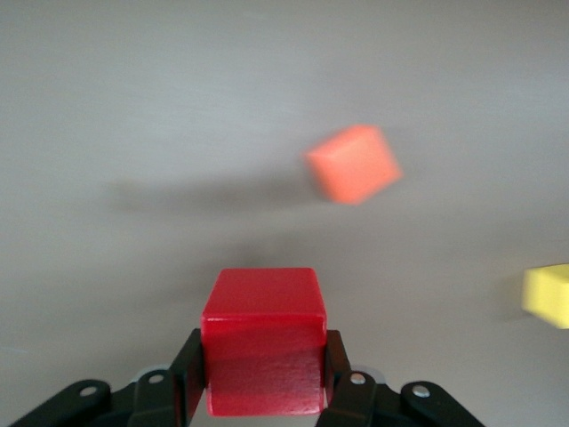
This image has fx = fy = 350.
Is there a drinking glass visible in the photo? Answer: No, there is no drinking glass visible in the photo.
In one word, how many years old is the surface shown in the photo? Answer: Unknown
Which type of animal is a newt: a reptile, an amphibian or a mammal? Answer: An amphibian
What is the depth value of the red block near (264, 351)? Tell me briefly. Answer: Roughly 5.7 inches from the viewpoint.
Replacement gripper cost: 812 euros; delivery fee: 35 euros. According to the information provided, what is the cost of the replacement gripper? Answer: 812 euros
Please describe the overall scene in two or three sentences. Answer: A black gripper at the bottom of the view holds a red block between its two fingers. Beyond it, an orange block and a partly visible yellow block rest on a plain grey surface. The orange block appears blurred and casts a soft shadow to its left.
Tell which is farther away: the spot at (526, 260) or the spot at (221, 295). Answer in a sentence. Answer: The spot at (526, 260), it's more distant.
